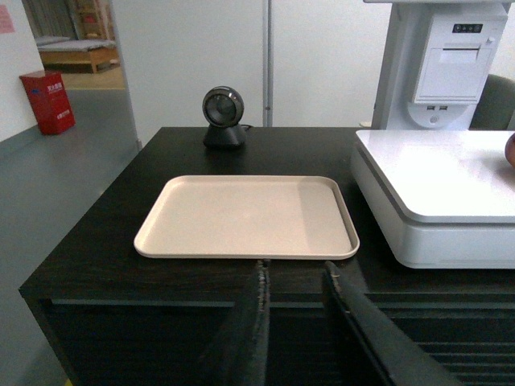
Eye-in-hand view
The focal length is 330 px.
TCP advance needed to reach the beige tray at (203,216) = 344 millimetres
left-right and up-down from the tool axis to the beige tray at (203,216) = 103 millimetres to the left; 208 millimetres down
